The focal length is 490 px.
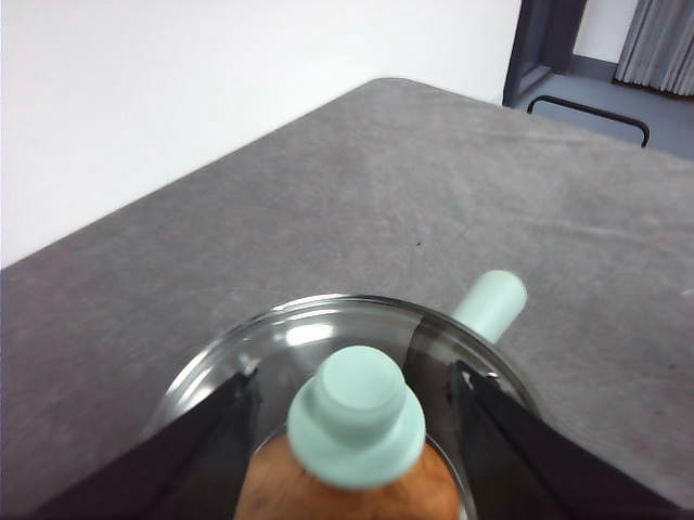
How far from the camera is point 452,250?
50.1 centimetres

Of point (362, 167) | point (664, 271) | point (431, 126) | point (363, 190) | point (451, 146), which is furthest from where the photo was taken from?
point (431, 126)

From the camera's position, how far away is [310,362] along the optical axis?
251 millimetres

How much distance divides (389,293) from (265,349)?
0.753ft

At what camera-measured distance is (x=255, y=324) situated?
23.7 cm

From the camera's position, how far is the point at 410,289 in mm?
457

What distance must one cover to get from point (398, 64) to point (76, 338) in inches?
27.56

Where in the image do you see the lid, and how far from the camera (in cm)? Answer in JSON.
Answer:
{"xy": [324, 340], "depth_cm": 25.0}

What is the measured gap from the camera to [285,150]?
64.4cm

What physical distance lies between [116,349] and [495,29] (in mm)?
1109

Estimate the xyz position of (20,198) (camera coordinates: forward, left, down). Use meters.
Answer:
(0.453, 0.307, -0.057)

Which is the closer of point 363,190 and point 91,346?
point 91,346

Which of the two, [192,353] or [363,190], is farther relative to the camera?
[363,190]

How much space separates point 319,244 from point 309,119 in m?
0.28

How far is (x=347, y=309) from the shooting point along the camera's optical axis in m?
0.25

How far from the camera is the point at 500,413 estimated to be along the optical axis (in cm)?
9.3

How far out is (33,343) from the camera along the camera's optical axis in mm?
396

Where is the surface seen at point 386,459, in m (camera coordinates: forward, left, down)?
(0.164, -0.010, 0.066)
